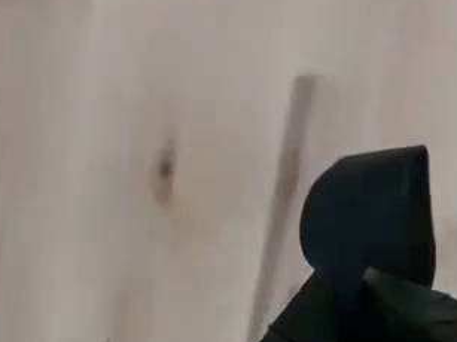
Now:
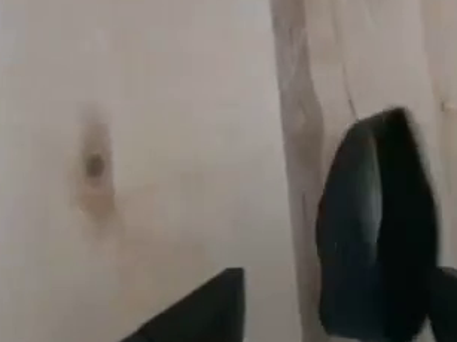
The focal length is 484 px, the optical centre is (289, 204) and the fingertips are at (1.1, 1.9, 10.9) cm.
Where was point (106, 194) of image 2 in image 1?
[169, 188]
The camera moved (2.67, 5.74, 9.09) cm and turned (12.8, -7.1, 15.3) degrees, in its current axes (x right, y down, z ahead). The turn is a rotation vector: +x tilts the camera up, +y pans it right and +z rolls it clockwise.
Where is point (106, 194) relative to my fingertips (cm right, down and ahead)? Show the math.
Same point in image 1: (169, 188)
Lens distortion: small
Corrected for the turn = (169, 188) rotated by (-12.8, 7.1, -15.3) degrees = (243, 320)
Parallax in x = 243 - 106 = 137 px
Pixels from centre = 243 - 289 = -46 px
Depth = (focal length × move right - pixels from centre × move ahead) / parallax = (484 × 2.67 - (-46) × 9.09) / 137 = (1292.28 - (-418.14)) / 137 = 1710.42 / 137 = 12.5 cm
Right of the camera = (x - centre x) × depth / focal length = (106 - 289) × 12.5 / 484 = -4.7 cm
Down from the camera = (y - centre y) × depth / focal length = (194 - 204) × 12.5 / 484 = -0.3 cm
From the fingertips = (right, down, depth) - fingertips = (-4.7, -0.3, 12.5) - (1.1, 1.9, 10.9) = (-5.8, -2.2, 1.6) cm
Between the fingers? no
